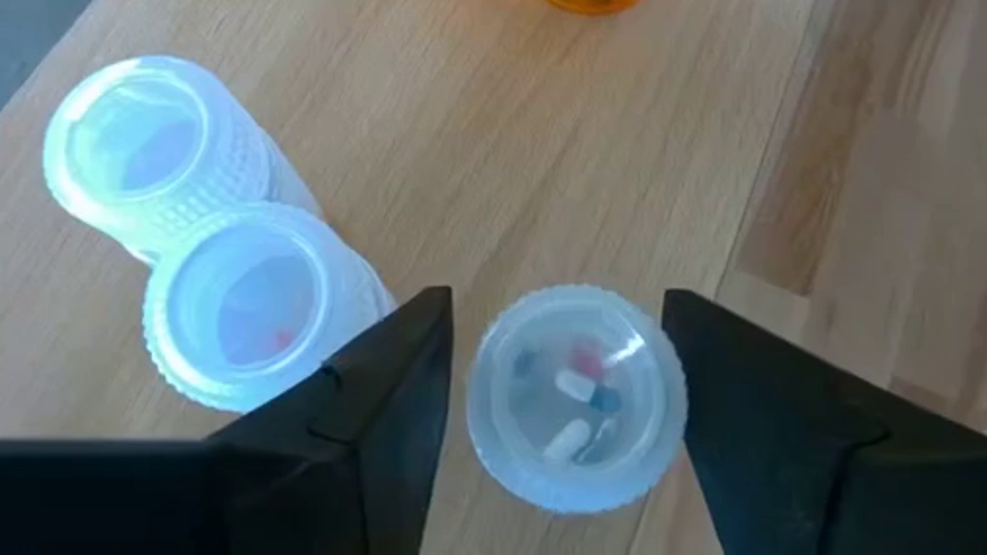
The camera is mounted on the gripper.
Fill the blank with left or right so the sentence is correct for the camera view: 'The gripper is not to the ___ of the white cap at (x=263, y=293).'
A) left B) right
A
Which side edge, left or right, would the white cap at (x=263, y=293) leave the frame through if it took the shortest horizontal path out?
A) left B) right
A
